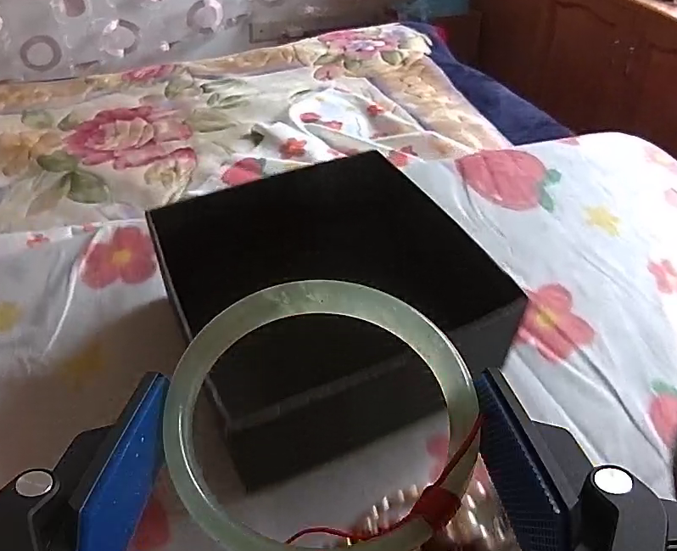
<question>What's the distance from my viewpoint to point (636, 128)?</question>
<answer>129.7 centimeters</answer>
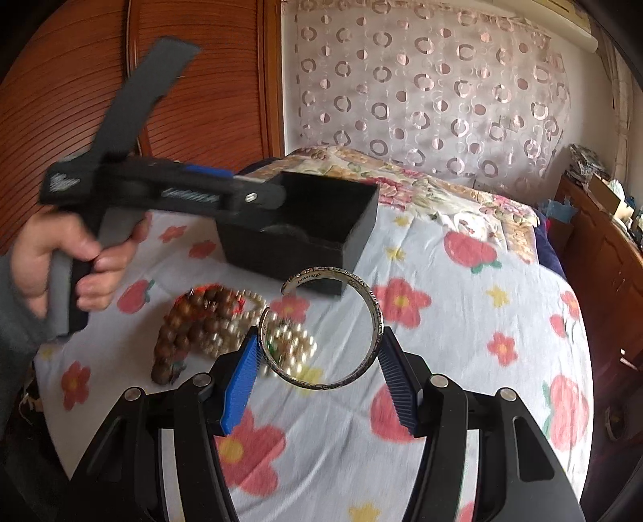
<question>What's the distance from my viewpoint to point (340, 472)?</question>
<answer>11.3 centimeters</answer>
